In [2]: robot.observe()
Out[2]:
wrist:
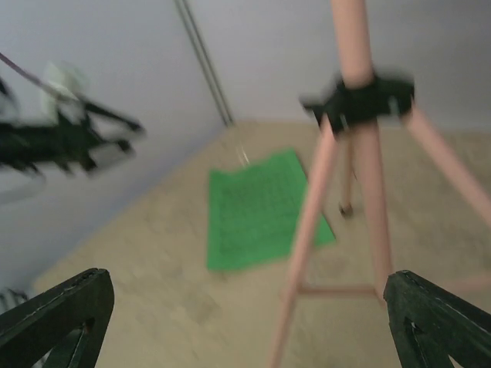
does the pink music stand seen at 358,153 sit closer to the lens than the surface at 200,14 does yes
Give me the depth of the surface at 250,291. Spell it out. forty-four centimetres
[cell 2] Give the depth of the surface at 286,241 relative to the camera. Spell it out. forty-nine centimetres
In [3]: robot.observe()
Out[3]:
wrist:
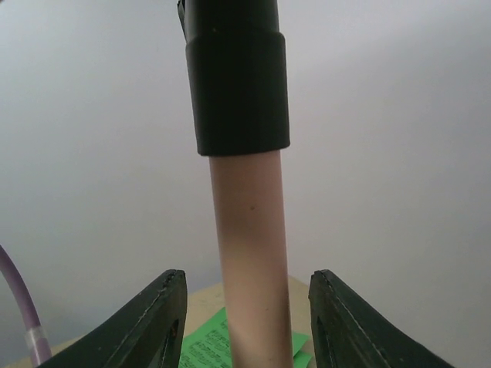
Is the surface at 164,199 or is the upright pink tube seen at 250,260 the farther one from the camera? the surface at 164,199
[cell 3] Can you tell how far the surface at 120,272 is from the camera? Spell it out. seventy centimetres
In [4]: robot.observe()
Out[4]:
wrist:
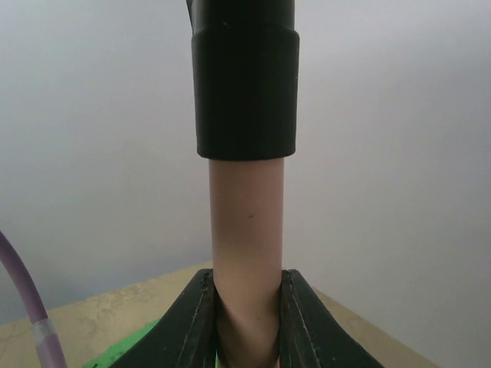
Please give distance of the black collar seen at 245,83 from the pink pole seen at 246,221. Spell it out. three centimetres
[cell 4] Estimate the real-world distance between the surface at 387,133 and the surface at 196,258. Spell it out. sixty centimetres
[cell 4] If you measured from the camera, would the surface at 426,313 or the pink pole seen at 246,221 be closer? the pink pole seen at 246,221
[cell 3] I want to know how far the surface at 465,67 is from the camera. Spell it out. forty centimetres
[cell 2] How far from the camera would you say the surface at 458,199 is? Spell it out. forty-four centimetres
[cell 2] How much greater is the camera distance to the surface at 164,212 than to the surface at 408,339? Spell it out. sixty centimetres
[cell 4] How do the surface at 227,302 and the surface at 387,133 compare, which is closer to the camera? the surface at 227,302
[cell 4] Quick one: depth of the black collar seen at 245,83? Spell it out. six centimetres
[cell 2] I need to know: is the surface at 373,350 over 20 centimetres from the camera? yes
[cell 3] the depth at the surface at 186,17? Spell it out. seven centimetres
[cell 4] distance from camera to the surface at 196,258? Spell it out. eighty-six centimetres
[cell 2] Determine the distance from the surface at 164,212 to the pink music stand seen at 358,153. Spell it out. fifty-three centimetres
